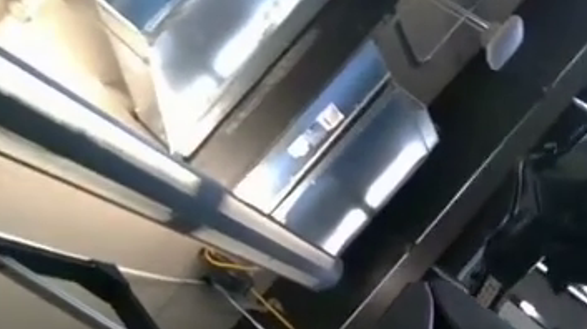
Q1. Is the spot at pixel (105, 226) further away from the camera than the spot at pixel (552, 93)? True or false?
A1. false

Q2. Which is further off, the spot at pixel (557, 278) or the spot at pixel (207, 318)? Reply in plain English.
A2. Comparing how far the spot at pixel (557, 278) and the spot at pixel (207, 318) are from the camera, the farther is the spot at pixel (207, 318).

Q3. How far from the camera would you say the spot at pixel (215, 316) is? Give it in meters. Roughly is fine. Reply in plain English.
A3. The z-distance from the camera to the spot at pixel (215, 316) is 2.4 meters.

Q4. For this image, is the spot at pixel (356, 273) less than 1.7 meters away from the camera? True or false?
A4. false

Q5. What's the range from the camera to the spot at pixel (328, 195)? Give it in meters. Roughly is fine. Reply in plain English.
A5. Along the camera's viewing axis, the spot at pixel (328, 195) is 2.1 meters out.

